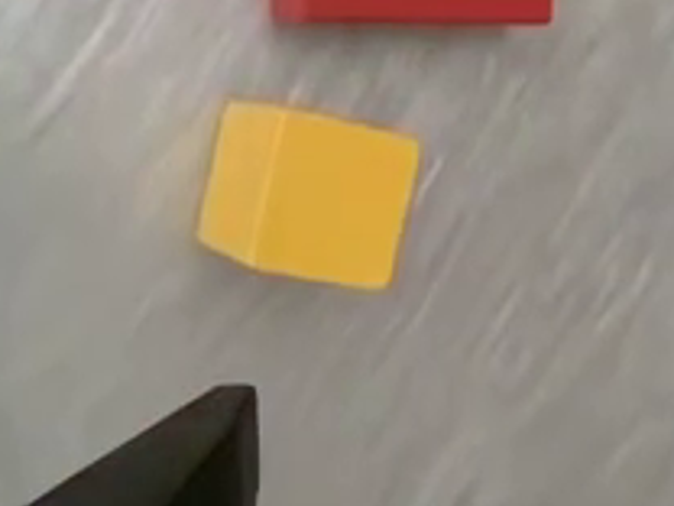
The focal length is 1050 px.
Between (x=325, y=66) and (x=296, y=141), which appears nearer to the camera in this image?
(x=296, y=141)

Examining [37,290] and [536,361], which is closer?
[37,290]

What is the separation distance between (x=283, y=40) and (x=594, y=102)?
3.33 inches

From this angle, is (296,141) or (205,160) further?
(205,160)

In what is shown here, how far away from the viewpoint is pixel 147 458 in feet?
0.282

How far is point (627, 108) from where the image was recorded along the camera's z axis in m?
0.262

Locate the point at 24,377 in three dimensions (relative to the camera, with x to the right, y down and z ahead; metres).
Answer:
(-0.061, 0.024, 0.206)

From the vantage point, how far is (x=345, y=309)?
0.772 feet

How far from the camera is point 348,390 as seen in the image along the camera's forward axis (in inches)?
9.44

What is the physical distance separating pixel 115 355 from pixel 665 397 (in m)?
0.155

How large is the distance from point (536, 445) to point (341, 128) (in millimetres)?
117

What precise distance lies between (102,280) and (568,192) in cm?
11.7

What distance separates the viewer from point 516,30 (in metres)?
0.243

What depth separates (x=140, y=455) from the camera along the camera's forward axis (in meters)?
0.087

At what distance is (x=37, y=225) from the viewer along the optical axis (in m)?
0.202

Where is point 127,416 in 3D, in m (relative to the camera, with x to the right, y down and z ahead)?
(-0.043, 0.034, 0.217)

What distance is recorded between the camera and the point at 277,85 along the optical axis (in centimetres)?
21.8
